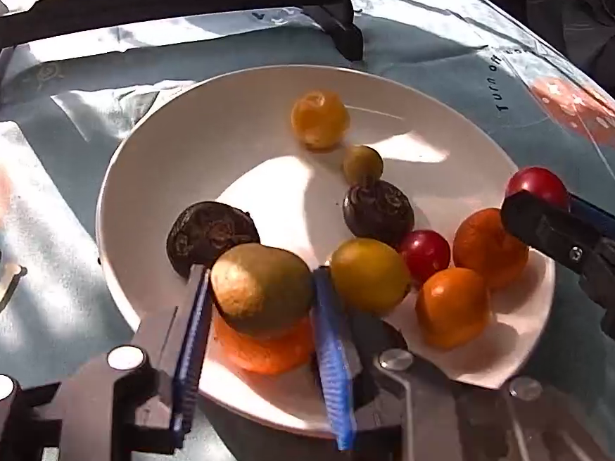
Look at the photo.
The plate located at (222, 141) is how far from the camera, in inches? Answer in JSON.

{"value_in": 11.1}

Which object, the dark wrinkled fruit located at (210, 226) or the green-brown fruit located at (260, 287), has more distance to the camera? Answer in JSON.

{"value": "dark wrinkled fruit"}

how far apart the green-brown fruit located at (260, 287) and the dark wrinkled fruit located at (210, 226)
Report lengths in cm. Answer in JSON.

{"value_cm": 10.2}

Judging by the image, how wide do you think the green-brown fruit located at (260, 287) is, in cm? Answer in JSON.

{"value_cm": 2.6}

